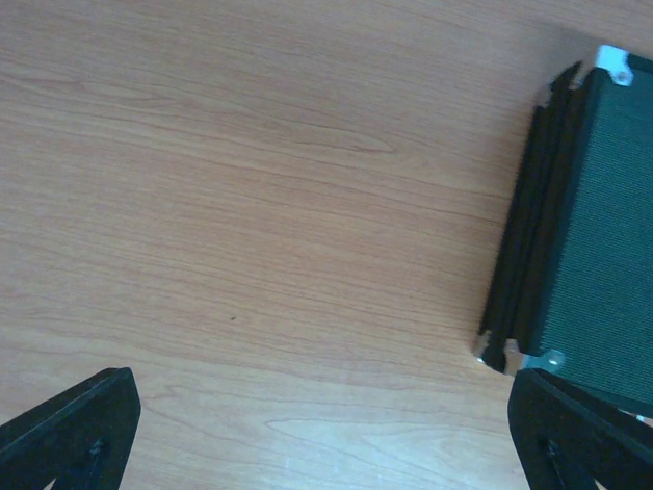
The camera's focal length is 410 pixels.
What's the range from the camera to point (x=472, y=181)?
around 29.3 centimetres
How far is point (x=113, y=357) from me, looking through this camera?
around 26.6 centimetres
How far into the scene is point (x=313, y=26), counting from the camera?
around 29.2 centimetres
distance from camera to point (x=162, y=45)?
around 28.3 centimetres
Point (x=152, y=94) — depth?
around 28.0 centimetres
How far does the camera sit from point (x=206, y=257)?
around 27.5 centimetres
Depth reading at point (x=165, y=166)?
around 27.7 centimetres
